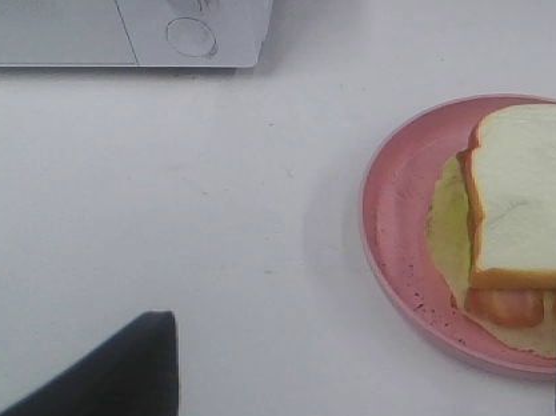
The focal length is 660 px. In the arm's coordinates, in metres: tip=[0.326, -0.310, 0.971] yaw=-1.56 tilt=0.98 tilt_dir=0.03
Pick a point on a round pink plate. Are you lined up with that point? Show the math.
Round pink plate: at (399, 206)
Where the gripper would land if lowered vertically: below the image
Gap right in the image ≈ 0.020 m
Gap up in the image ≈ 0.203 m
Image right, in the arm's axes = (cos(yaw), sin(yaw)) = (cos(-1.56), sin(-1.56)) = (0.011, -1.000)
Image up, in the arm's axes = (-sin(yaw), cos(yaw)) = (1.000, 0.011)
Move = gap right × image right + gap up × image up = 0.020 × (0.011, -1.000) + 0.203 × (1.000, 0.011) = (0.203, -0.018) m
Target = tip + move = (0.326, -0.310) + (0.203, -0.018) = (0.529, -0.328) m
Length of the move = √(0.203² + (-0.018)²) = 0.204 m
Lined up (within 0.02 m)? 0.204 ≥ 0.02, so no
